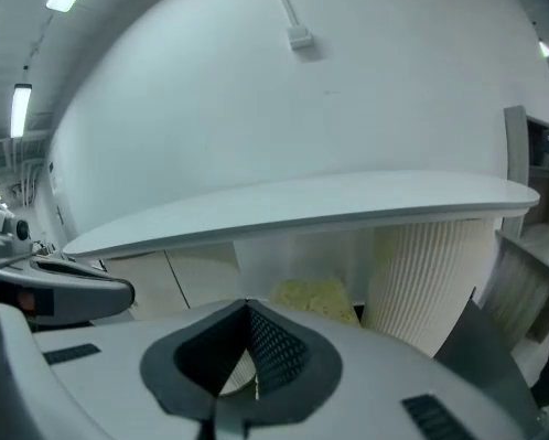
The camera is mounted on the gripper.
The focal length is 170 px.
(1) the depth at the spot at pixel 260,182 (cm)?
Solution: Depth: 74.3 centimeters.
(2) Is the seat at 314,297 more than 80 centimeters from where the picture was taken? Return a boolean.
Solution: false
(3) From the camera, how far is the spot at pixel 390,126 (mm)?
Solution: Approximately 585 millimeters.
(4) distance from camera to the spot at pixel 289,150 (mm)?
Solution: 684 millimeters from the camera.
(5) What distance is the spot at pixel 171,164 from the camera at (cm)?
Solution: 79.9 centimeters from the camera.
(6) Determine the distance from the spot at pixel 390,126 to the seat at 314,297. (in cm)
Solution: Around 73.3 centimeters.
